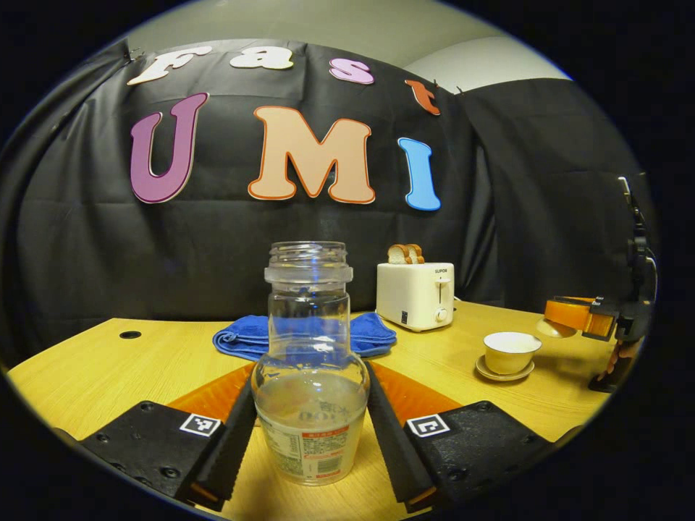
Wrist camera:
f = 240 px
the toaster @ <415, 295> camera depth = 45.3 centimetres
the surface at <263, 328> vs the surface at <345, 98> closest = The surface at <263, 328>
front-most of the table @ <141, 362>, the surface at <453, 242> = The table @ <141, 362>
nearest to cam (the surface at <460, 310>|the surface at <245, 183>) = The surface at <245, 183>
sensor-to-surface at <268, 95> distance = 47.5 centimetres
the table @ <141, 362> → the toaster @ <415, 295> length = 53.0 centimetres
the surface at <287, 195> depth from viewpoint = 51.7 centimetres
